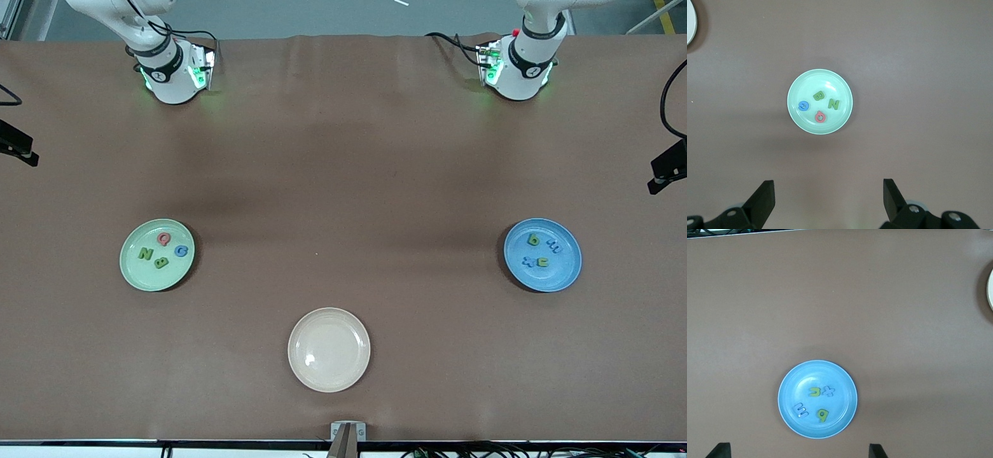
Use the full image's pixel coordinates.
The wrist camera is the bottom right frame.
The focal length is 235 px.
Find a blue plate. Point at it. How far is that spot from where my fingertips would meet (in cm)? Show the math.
Where the fingertips would meet: at (799, 457), depth ~ 16.4 cm
Blue plate: at (801, 379), depth ~ 60.7 cm
Forward = object depth - fingertip depth = 60.7 - 16.4 = 44.3 cm
Right of the fingertips ~ -2.4 cm
Down from the fingertips ~ -3.4 cm
Total distance = sqrt(forward**2 + right**2 + down**2) = sqrt(44.3**2 + (-2.4)**2 + (-3.4)**2) = 44.5 cm
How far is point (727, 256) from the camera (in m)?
0.608
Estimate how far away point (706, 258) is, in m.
0.608
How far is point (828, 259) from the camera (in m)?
0.608
